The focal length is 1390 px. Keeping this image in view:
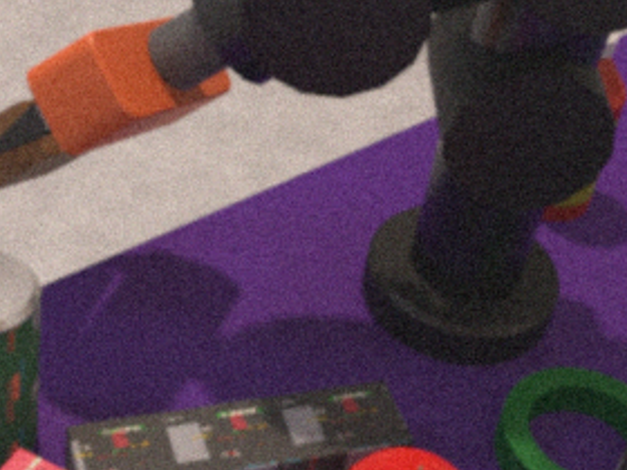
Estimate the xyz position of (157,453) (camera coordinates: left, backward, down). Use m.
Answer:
(0.087, -0.776, 0.121)

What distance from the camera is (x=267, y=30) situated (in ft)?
2.396

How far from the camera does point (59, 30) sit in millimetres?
2259

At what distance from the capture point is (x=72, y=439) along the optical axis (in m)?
0.775

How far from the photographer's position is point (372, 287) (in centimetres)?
92.7

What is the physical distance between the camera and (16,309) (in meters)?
0.727

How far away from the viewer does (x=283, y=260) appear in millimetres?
969

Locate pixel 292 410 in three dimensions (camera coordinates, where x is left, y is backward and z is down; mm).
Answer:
(13, -814, 103)

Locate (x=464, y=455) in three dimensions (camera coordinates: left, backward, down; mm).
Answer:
(-93, -859, 136)

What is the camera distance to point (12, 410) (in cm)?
76.6

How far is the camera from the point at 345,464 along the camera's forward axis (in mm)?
804

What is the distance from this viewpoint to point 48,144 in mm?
819
